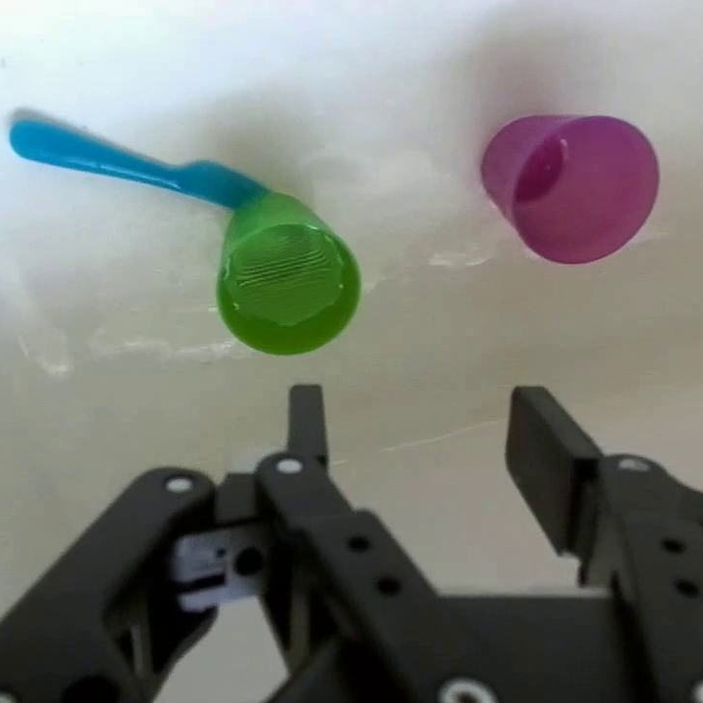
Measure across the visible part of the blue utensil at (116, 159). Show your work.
Real size ~ 14.5 cm
Opposite edges: (10, 134), (262, 195)
Size in pixels = sqrt((262 - 10)**2 + (195 - 134)**2) = 259 px
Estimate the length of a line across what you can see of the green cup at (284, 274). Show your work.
Real size ~ 7.7 cm
Opposite edges: (229, 330), (329, 229)
Size in pixels = sqrt((329 - 229)**2 + (330 - 229)**2) = 142 px
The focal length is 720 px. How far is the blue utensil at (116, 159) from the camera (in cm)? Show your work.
Distance = focal length * real size / size in pixels = 720 * 14.5 / 259 = 40.3 cm
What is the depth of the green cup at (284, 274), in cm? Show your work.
Distance = focal length * real size / size in pixels = 720 * 7.7 / 142 = 39.0 cm
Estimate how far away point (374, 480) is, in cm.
50.6
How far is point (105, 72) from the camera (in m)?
0.394
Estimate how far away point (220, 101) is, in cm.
40.7
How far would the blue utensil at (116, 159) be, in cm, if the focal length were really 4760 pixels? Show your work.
Distance = focal length * real size / size in pixels = 4760 * 14.5 / 259 = 266.5 cm
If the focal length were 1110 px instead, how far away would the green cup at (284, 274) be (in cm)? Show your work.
Distance = focal length * real size / size in pixels = 1110 * 7.7 / 142 = 60.2 cm
